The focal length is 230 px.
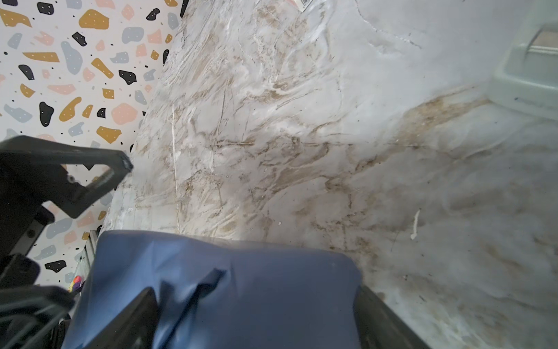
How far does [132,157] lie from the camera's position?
531 millimetres

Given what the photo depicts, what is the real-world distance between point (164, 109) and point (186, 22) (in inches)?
8.99

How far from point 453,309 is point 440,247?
0.031 metres

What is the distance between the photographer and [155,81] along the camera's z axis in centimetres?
61.6

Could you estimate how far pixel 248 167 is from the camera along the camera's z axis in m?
0.273

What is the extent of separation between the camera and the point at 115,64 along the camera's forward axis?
1.780 ft

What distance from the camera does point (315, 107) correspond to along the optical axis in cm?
23.6

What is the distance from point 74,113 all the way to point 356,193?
66.0 centimetres

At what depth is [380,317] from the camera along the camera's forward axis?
8.1 cm

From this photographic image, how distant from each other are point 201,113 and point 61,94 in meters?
0.399

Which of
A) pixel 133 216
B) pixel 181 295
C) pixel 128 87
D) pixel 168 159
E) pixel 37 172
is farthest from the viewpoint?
pixel 128 87

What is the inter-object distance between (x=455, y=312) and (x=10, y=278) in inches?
10.33

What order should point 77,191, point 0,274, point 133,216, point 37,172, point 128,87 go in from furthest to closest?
point 128,87
point 133,216
point 77,191
point 37,172
point 0,274

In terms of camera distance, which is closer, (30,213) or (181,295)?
(181,295)

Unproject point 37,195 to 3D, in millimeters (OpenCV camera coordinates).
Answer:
(-181, 15, 156)

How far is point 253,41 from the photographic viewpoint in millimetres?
336

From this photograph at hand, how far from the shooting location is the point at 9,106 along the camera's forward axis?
43.0cm

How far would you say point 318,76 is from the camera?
0.245 meters

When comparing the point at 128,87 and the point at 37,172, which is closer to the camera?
the point at 37,172

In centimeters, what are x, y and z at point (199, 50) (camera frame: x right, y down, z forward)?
(-16.5, -23.7, 45.0)

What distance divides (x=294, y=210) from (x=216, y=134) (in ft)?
0.582

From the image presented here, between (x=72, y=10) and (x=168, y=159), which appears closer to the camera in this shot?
(x=168, y=159)

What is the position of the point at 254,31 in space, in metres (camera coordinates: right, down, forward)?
(-0.038, -0.204, 0.341)
